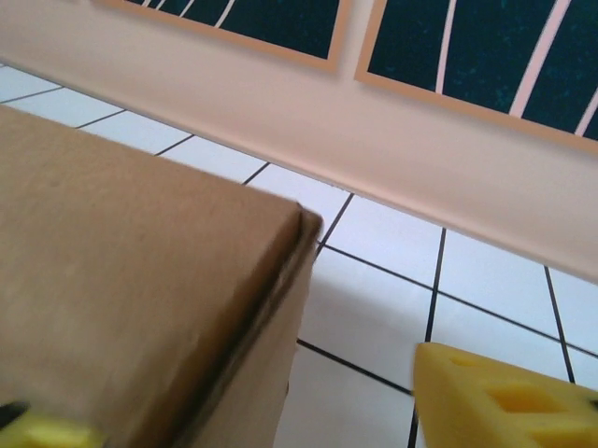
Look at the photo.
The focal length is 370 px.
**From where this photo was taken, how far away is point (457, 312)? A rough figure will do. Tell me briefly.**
28 cm.

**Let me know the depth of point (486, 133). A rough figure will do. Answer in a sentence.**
It's 35 cm away.

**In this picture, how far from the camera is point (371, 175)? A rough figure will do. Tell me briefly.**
Maybe 41 cm.

